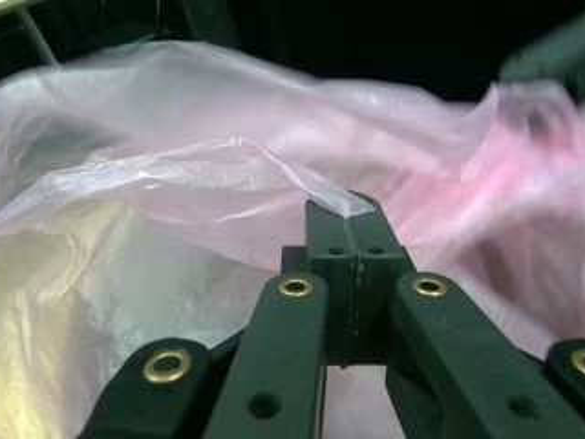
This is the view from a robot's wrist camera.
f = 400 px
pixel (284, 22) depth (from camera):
1362 mm
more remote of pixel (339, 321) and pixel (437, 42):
Pixel (437, 42)
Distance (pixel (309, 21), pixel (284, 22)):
108 mm
